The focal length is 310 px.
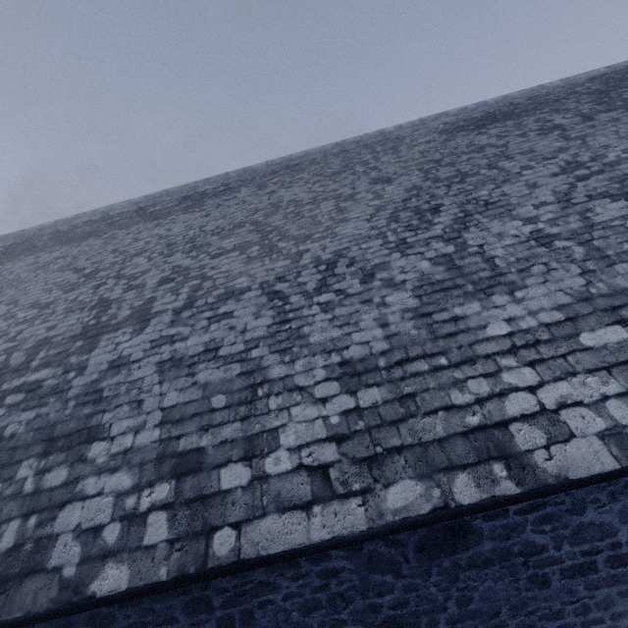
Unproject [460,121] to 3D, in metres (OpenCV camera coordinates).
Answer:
(4.03, -5.30, 8.63)

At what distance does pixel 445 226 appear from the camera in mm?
5707

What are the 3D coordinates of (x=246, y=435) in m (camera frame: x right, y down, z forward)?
(-0.83, 1.49, 3.87)

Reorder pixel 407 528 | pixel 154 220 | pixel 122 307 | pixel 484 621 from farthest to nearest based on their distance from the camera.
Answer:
pixel 154 220, pixel 122 307, pixel 484 621, pixel 407 528

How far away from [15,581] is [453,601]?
4.61 m

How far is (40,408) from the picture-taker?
4.75 m

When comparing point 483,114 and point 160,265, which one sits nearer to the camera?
point 160,265

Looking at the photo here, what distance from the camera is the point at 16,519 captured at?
373cm

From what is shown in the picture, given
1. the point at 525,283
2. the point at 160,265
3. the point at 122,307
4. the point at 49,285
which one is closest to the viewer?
the point at 525,283

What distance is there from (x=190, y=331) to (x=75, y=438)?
6.83ft

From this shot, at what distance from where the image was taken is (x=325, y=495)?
328 centimetres

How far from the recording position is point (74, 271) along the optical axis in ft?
24.7

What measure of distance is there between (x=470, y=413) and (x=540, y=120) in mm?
8122

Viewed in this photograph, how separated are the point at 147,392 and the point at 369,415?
10.4 ft

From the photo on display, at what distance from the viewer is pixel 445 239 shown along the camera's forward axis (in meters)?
5.47

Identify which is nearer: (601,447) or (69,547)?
(601,447)

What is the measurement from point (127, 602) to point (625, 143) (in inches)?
428

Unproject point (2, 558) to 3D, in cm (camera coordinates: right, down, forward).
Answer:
(-344, 271, 347)

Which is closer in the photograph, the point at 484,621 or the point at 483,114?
the point at 484,621

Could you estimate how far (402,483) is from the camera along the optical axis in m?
3.22

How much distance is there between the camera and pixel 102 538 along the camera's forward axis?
3.42 m

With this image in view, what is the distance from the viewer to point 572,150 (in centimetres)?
650

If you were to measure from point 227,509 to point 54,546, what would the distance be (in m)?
1.98
